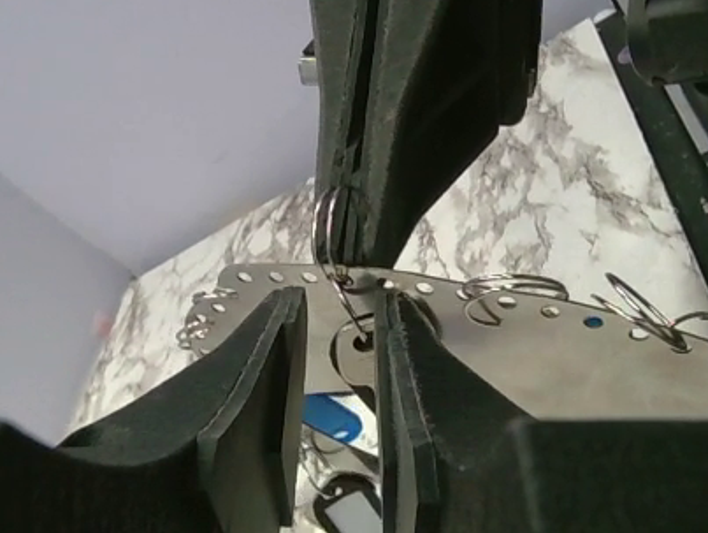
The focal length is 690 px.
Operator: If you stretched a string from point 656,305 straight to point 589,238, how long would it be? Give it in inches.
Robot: 3.3
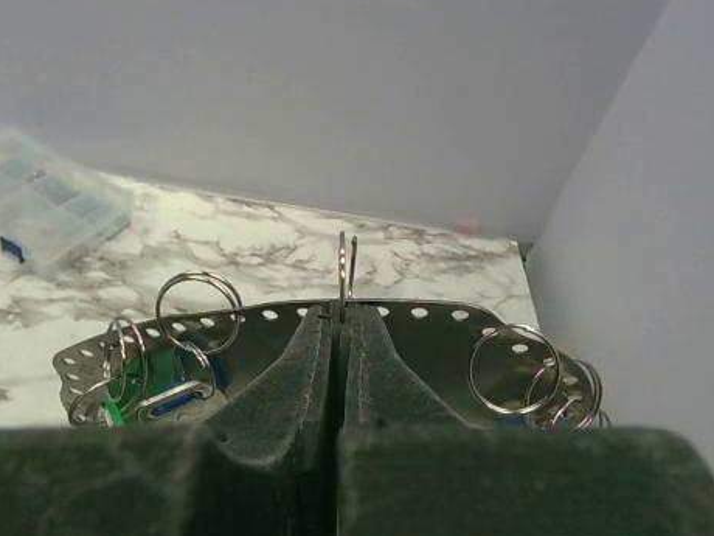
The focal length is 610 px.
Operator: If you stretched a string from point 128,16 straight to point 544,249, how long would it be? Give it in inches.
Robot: 23.7
